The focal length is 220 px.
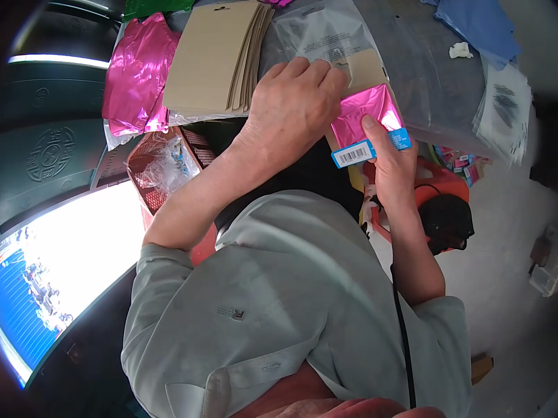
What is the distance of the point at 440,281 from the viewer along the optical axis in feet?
0.975

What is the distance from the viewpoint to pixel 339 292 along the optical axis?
24.0 cm

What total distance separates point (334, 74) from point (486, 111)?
299mm

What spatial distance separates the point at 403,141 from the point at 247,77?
23.0cm

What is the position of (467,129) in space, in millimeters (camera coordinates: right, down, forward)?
(313, -139, 239)

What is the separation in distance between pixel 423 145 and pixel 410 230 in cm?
100.6

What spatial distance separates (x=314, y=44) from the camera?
0.225 metres

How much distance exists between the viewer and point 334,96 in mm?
191

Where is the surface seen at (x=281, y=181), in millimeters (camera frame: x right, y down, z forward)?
(6, -65, 502)

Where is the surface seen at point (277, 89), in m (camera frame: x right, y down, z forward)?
(-0.004, -0.119, 0.190)

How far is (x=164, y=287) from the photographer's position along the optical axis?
0.248 metres

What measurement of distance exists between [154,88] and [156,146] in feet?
2.551

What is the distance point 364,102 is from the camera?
0.243 m

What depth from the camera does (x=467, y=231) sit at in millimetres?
577

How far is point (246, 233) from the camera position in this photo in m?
0.392

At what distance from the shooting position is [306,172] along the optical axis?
49.8 centimetres
